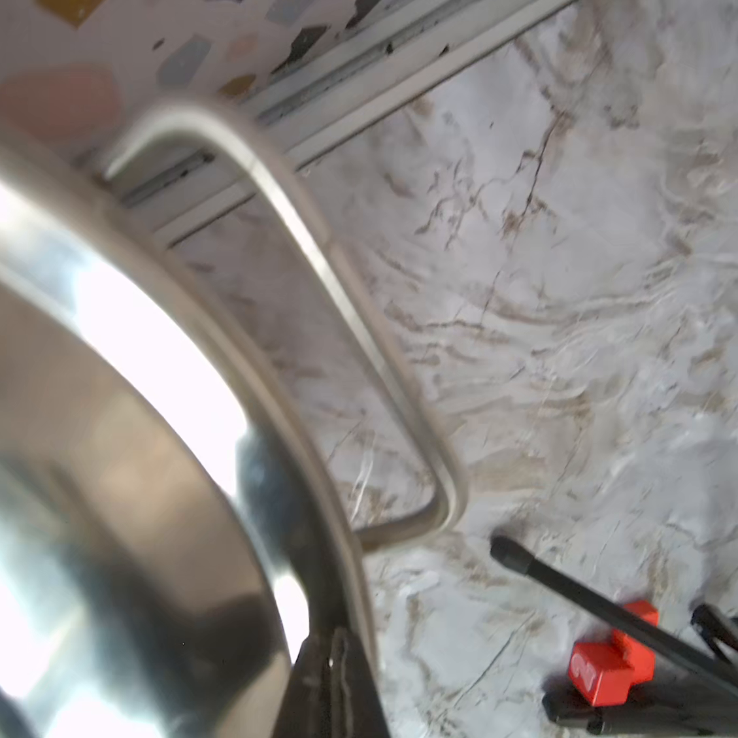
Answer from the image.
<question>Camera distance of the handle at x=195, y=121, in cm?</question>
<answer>approx. 6.9 cm</answer>
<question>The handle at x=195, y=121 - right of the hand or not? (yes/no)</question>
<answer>no</answer>
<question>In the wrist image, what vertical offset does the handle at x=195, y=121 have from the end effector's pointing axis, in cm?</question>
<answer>up 9.5 cm</answer>
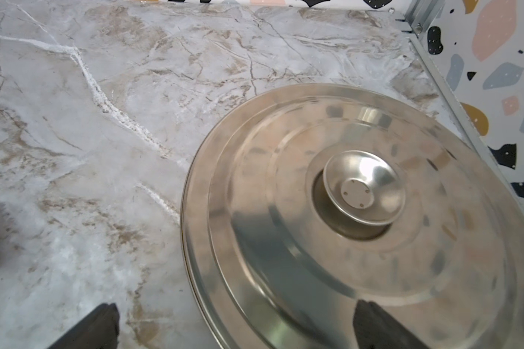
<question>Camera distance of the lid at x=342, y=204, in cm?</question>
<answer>approx. 17.0 cm</answer>
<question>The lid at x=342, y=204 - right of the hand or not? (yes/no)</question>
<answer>yes</answer>
